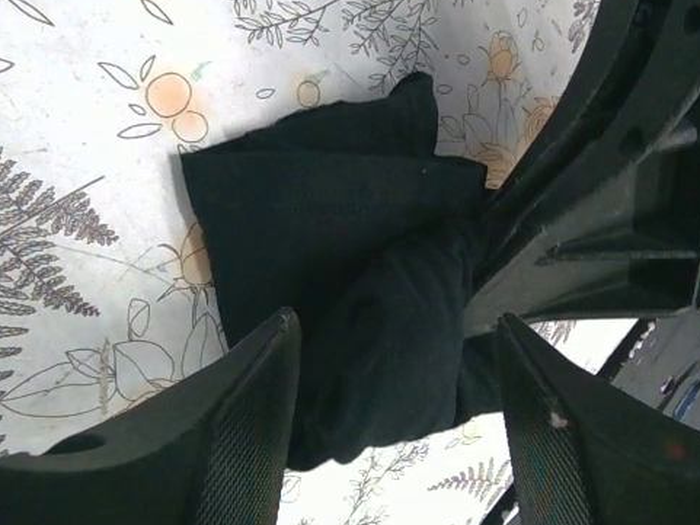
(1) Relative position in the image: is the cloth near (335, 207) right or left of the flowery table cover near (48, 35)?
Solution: right
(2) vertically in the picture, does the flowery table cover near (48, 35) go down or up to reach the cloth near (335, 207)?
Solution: down
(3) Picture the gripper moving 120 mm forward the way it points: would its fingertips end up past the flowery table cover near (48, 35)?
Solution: yes
